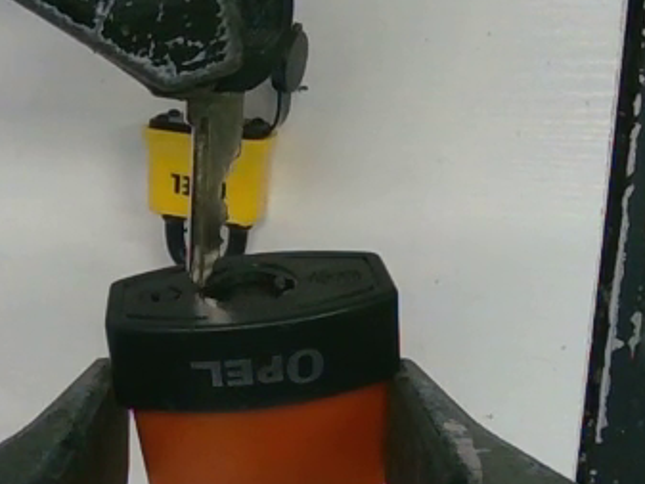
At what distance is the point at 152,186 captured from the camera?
12.46 inches

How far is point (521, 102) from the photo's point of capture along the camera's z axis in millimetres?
298

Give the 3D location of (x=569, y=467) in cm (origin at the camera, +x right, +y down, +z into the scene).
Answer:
(9.3, 8.6, 31.8)

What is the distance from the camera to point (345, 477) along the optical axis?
0.137 m

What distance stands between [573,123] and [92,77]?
7.53 inches

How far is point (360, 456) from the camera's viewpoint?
0.137 m

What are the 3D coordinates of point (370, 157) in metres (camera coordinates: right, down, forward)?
(0.017, -0.032, 0.317)

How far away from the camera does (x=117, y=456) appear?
123 millimetres

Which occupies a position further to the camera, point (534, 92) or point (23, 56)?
point (23, 56)

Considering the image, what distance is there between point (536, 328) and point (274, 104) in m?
0.130

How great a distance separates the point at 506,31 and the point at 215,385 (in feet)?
0.694

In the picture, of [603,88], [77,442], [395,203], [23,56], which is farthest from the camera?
[23,56]

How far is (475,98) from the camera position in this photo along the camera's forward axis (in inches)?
11.89

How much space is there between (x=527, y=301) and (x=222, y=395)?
207 mm

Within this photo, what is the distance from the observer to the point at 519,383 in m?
0.317

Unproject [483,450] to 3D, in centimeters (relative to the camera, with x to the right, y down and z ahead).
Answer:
(1.9, 2.5, 10.0)

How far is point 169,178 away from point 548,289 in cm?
14.6

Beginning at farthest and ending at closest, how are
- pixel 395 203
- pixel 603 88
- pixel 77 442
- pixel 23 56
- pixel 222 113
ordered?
pixel 23 56
pixel 395 203
pixel 603 88
pixel 222 113
pixel 77 442

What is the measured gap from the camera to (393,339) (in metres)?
0.131

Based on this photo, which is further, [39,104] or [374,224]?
[39,104]

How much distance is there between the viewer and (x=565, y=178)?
299mm

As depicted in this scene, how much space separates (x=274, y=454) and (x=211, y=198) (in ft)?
0.137

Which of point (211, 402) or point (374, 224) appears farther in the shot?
point (374, 224)
